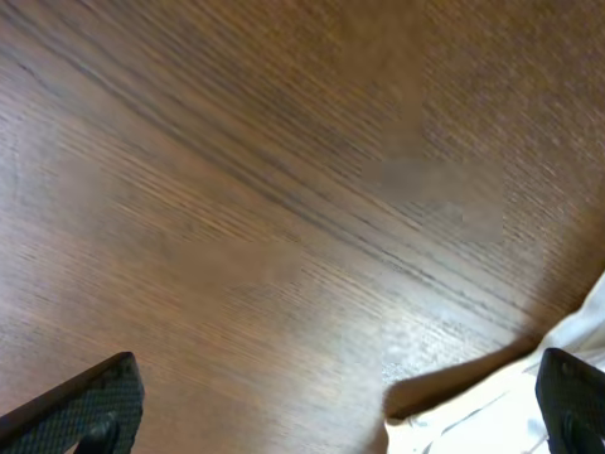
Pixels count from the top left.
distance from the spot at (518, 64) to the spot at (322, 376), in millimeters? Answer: Estimated: 156 millimeters.
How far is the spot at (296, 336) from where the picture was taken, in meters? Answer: Roughly 0.186 meters.
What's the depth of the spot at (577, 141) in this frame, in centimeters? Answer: The depth is 13.4 centimeters.
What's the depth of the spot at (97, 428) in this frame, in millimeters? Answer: Roughly 84 millimeters from the viewpoint.
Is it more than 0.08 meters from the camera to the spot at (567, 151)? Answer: Yep
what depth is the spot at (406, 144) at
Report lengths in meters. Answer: Close to 0.139 meters.
